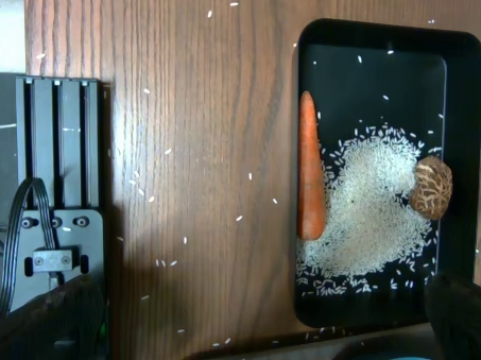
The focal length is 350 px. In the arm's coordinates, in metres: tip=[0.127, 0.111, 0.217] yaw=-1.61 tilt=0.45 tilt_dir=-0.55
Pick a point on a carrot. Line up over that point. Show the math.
Carrot: pixel (310, 177)
Going straight down, the gripper lands at: (206, 189)
Error right in the image ≈ 0.090 m
Error up in the image ≈ 0.012 m
Image right, in the arm's axes = (cos(yaw), sin(yaw)) = (cos(-1.61), sin(-1.61)) = (-0.039, -0.999)
Image up, in the arm's axes = (-sin(yaw), cos(yaw)) = (0.999, -0.039)
Move = error right × image right + error up × image up = 0.090 × (-0.039, -0.999) + 0.012 × (0.999, -0.039) = (0.008, -0.090) m
Target = tip + move = (0.127, 0.111) + (0.008, -0.090) = (0.135, 0.021) m
Length of the move = √(0.008² + (-0.090)²) = 0.090 m
Lined up before the move (within 0.02 m)? 0.090 ≥ 0.02, so no
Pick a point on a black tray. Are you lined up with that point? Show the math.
Black tray: pixel (428, 78)
Going straight down, the gripper lands at: (206, 189)
Error right in the image ≈ 0.225 m
Error up in the image ≈ 0.112 m
Image right, in the arm's axes = (cos(yaw), sin(yaw)) = (cos(-1.61), sin(-1.61)) = (-0.039, -0.999)
Image up, in the arm's axes = (-sin(yaw), cos(yaw)) = (0.999, -0.039)
Move = error right × image right + error up × image up = 0.225 × (-0.039, -0.999) + 0.112 × (0.999, -0.039) = (0.103, -0.229) m
Target = tip + move = (0.127, 0.111) + (0.103, -0.229) = (0.230, -0.118) m
Length of the move = √(0.103² + (-0.229)²) = 0.251 m
Lined up (within 0.02 m)? 0.251 ≥ 0.02, so no
